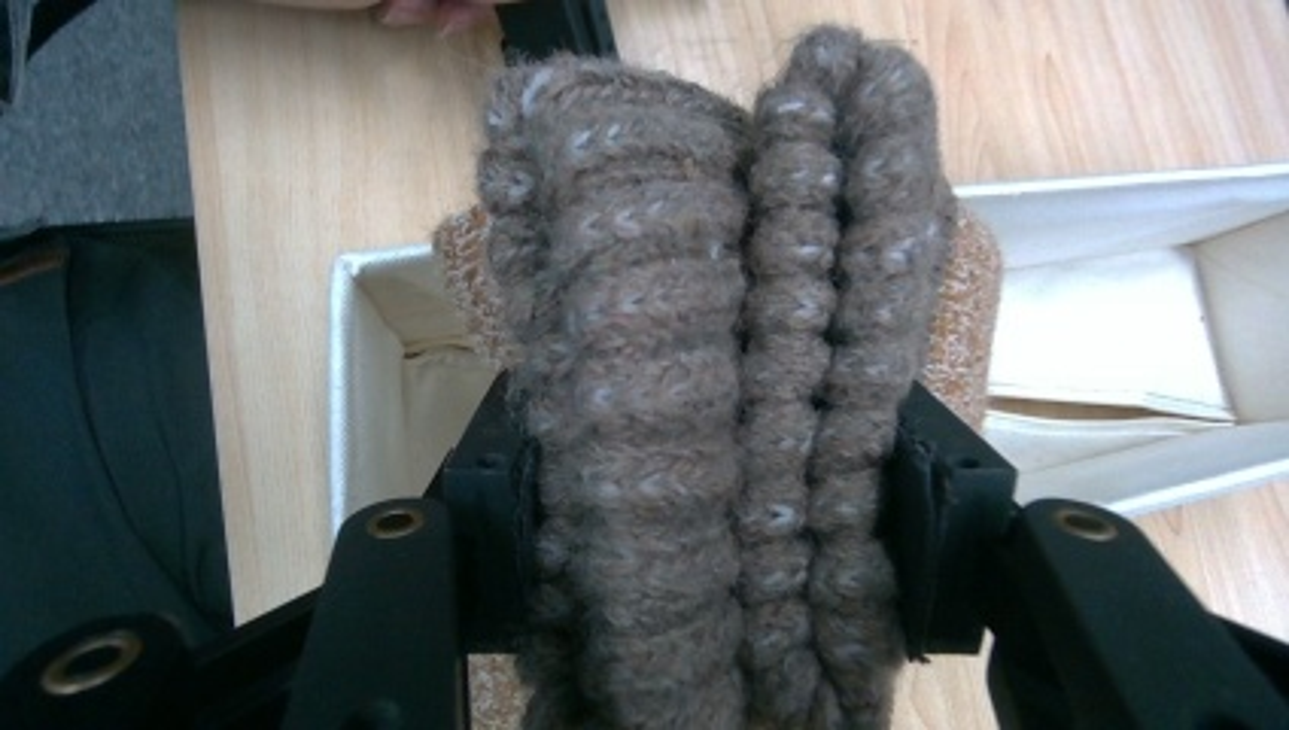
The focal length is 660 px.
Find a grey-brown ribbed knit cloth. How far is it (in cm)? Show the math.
Location: (718, 241)
Opposite edges: (517, 404), (917, 371)
Size in pixels = √((917 − 517)² + (404 − 371)²) = 401 px
True size ≈ 4.9 cm
Distance from the camera = focal length × true size ÷ size in pixels = 660 × 4.9 ÷ 401 = 8.1 cm
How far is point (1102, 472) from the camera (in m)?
0.249
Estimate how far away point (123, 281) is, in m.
0.323
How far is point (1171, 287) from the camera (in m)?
0.326
